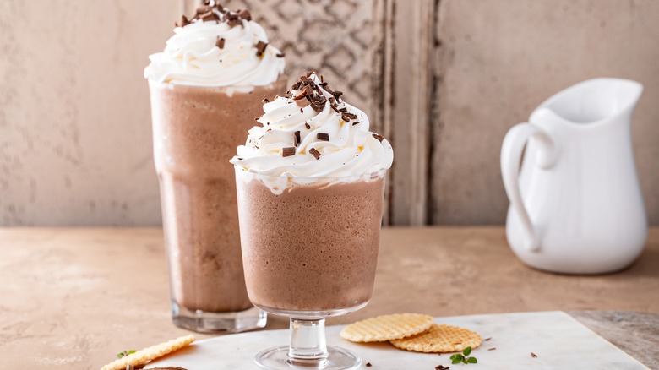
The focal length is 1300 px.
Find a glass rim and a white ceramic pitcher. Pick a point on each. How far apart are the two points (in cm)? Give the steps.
Glass rim: at (311, 178), depth ~ 70.0 cm
White ceramic pitcher: at (575, 182), depth ~ 91.3 cm
Gap across the image ~ 18.2 cm
Depth gap = 91.3 - 70.0 = 21.3 cm
Total distance = sqrt(gap across the image**2 + depth gap**2) = sqrt(18.2**2 + 21.3**2) = 28.0 cm
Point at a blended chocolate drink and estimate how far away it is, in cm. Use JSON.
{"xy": [310, 203], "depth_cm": 70.5}
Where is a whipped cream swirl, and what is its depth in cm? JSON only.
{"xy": [313, 137], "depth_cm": 71.0}
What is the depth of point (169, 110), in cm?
78.7
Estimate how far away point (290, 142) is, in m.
0.715
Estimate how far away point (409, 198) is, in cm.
107.7
